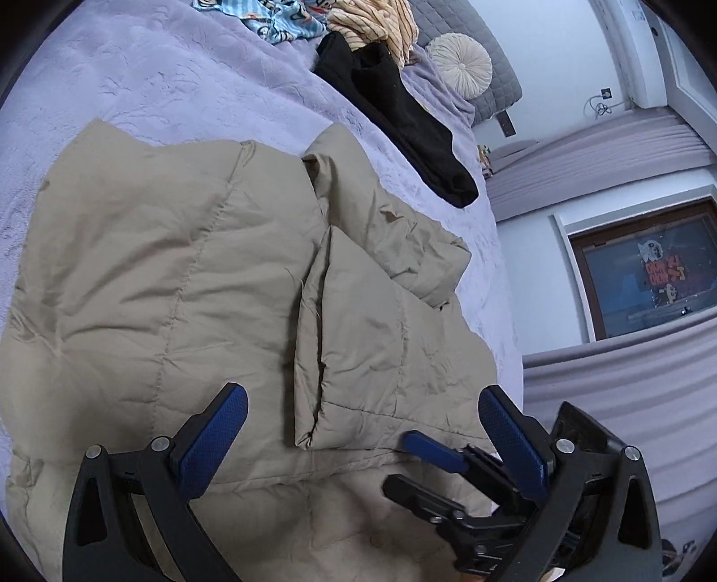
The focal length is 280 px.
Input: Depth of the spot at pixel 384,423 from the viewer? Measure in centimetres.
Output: ~18.4 cm
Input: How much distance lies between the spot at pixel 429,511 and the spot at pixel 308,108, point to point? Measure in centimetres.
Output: ~40.4 cm
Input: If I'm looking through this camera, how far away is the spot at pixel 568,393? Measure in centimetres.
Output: ~87.4 cm
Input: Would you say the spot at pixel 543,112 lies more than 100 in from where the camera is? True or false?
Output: false
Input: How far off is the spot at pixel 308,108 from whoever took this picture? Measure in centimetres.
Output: ~27.2 cm
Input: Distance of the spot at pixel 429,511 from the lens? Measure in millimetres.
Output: ~123 mm
